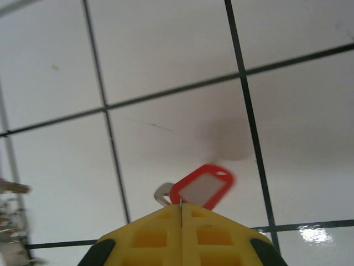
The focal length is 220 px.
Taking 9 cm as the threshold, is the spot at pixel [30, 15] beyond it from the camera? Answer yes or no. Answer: yes
